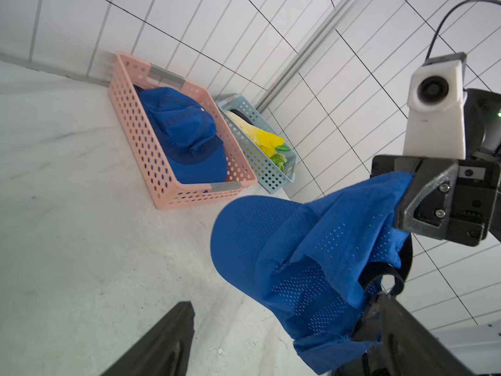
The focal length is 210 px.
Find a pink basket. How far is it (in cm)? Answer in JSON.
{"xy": [173, 195], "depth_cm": 34.2}
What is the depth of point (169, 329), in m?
0.08
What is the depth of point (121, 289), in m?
0.27
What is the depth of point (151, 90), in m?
0.44
